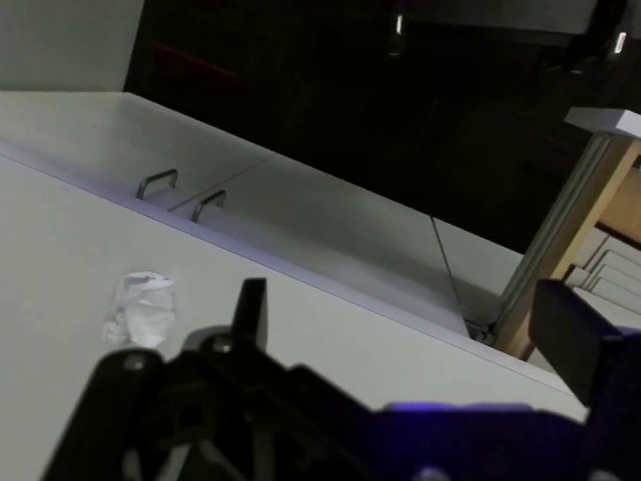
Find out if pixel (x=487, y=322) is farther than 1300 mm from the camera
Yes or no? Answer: No
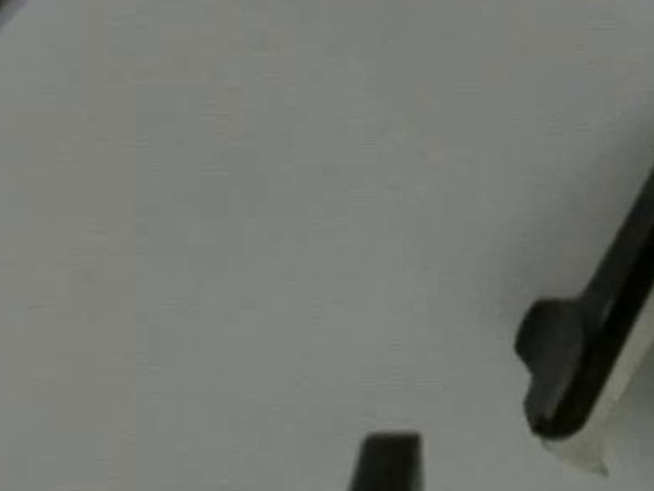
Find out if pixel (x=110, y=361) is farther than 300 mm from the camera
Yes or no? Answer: No
